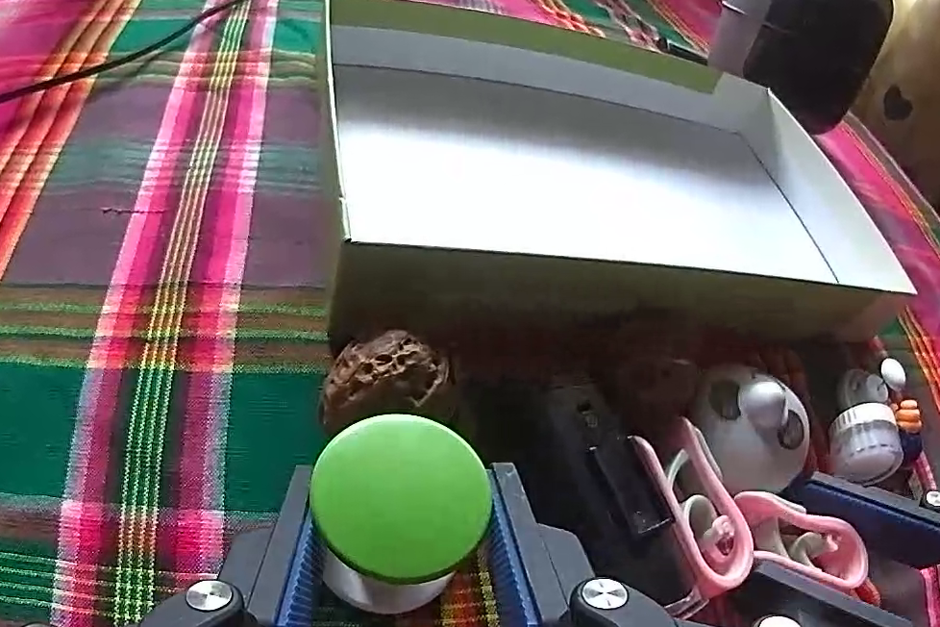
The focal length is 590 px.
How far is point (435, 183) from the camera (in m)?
0.20
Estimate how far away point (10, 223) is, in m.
0.16
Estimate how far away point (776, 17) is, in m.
0.27
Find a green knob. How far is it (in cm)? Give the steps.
Pixel: (401, 490)
Opposite edges: (309, 499), (490, 499)
Apparent span = 490 − 309 = 181 px
Real span ≈ 3.2 cm
Depth = focal length × real span / apparent span = 590 × 3.2 / 181 = 10.4 cm
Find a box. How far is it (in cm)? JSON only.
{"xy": [507, 169], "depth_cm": 21.4}
